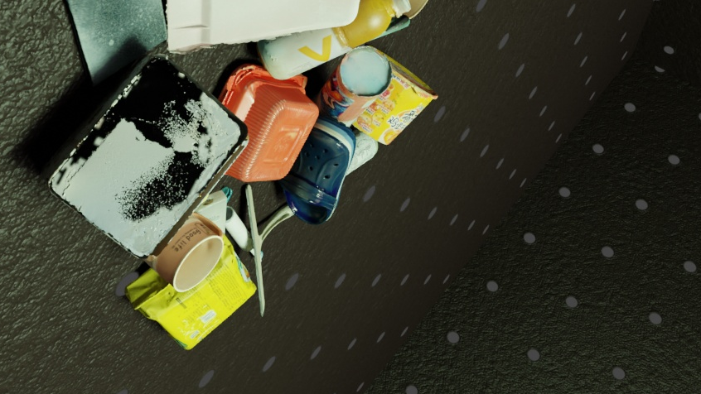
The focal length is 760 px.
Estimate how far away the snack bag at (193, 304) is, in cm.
110.6
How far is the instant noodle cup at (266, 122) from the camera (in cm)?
100.6
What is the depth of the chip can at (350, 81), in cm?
105.7
